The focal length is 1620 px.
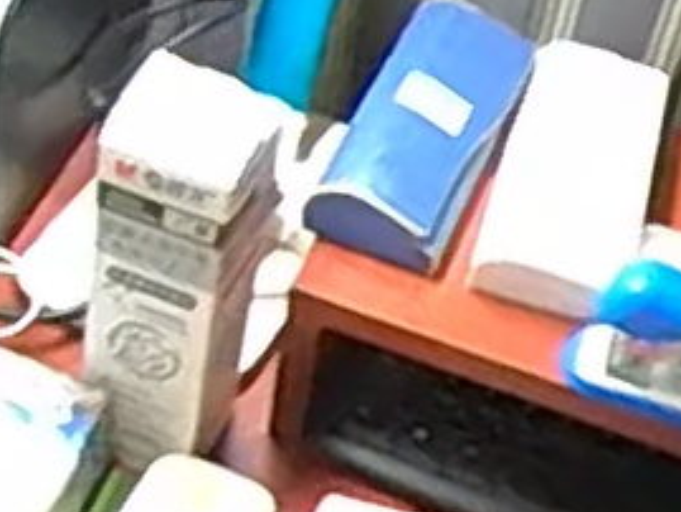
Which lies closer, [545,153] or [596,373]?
[596,373]

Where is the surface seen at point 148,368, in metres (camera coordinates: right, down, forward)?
(-0.080, 0.047, 0.673)

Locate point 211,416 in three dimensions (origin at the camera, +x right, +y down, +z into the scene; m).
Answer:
(-0.059, 0.074, 0.744)

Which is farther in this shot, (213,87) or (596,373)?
(596,373)

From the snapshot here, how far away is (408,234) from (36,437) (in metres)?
0.18

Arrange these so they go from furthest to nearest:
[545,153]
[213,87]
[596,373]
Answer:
[545,153], [596,373], [213,87]

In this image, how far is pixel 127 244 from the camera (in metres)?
0.63

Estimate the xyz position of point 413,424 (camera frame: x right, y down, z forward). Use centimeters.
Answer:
(3.3, 7.7, 74.9)

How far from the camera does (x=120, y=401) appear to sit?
0.69 meters

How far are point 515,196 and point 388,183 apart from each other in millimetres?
69

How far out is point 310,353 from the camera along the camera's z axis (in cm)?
71.9

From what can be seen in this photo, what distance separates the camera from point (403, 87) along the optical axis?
0.74 meters

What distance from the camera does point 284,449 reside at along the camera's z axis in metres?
0.72

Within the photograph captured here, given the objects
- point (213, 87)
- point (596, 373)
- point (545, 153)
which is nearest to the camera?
point (213, 87)

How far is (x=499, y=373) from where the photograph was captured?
2.230ft

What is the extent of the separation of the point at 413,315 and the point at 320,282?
0.04m

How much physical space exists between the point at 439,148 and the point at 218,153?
161 mm

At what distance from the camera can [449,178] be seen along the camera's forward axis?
2.388 ft

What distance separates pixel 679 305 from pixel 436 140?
0.479 feet

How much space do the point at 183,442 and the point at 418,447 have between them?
0.11m

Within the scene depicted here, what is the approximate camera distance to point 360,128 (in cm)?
73.0

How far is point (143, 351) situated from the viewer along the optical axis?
66.7 cm
